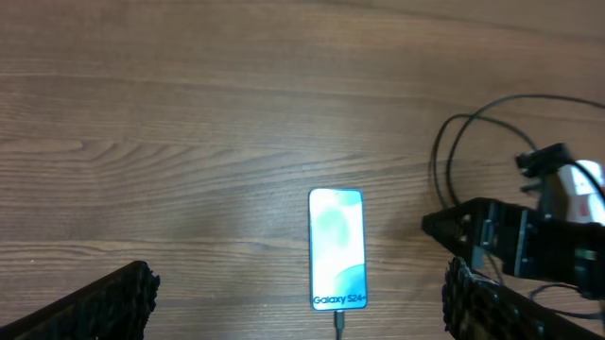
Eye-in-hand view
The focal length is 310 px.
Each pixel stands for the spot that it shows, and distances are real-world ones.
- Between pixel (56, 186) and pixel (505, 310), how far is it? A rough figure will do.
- 18 in.
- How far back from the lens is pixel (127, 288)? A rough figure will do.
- 3 in.
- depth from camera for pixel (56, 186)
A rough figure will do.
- 15 in.
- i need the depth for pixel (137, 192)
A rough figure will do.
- 15 in.
